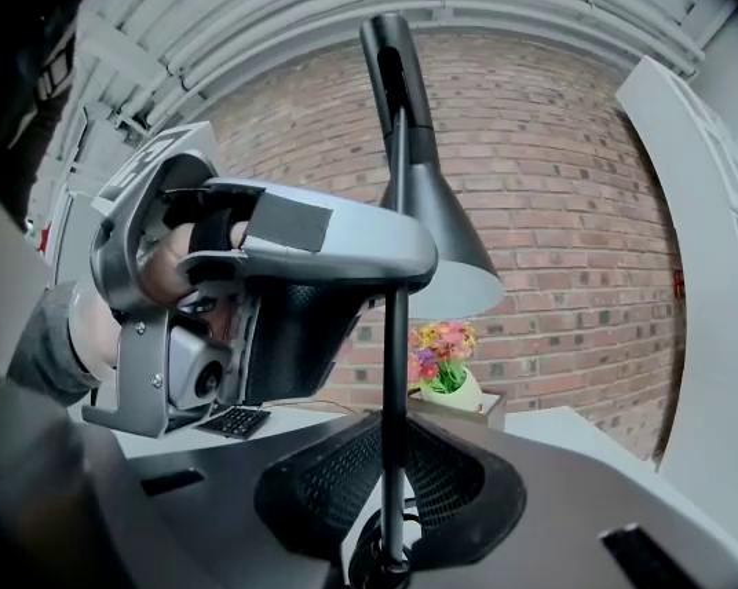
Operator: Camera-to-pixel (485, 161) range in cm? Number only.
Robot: 50.8
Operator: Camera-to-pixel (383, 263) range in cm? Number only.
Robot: 7.6
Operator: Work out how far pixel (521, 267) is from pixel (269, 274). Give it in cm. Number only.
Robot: 58.3
